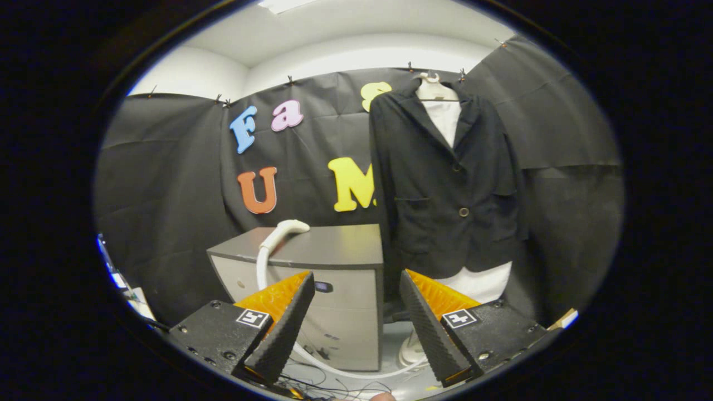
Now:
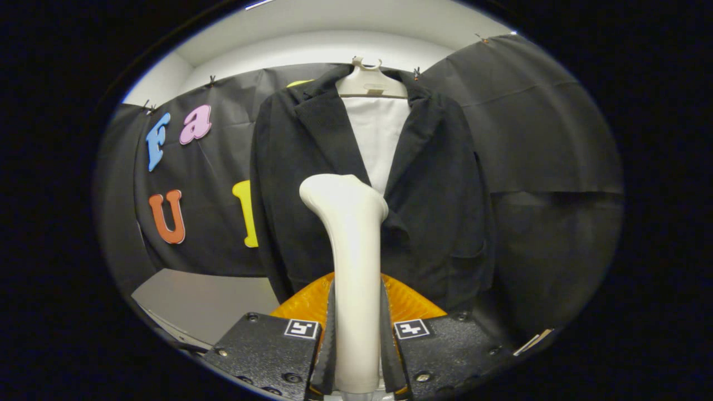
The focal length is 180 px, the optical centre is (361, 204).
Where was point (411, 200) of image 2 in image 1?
[466, 157]
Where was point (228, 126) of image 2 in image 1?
[318, 117]
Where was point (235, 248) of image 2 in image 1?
[323, 213]
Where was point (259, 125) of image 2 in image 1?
[373, 118]
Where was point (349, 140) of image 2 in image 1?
[432, 125]
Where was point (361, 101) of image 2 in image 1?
[432, 103]
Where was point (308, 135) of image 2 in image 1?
[409, 122]
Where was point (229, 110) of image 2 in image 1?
[316, 105]
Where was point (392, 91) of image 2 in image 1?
[449, 97]
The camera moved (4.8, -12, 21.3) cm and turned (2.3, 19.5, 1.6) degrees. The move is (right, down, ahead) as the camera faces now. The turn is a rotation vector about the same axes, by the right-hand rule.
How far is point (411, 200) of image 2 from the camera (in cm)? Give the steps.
Same point in image 1: (466, 157)
Lens distortion: too large to triangulate
Depth by eye ≈ 24.8 cm
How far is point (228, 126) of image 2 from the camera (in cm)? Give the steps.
Same point in image 1: (318, 117)
Lens distortion: too large to triangulate
Depth by eye ≈ 52.5 cm
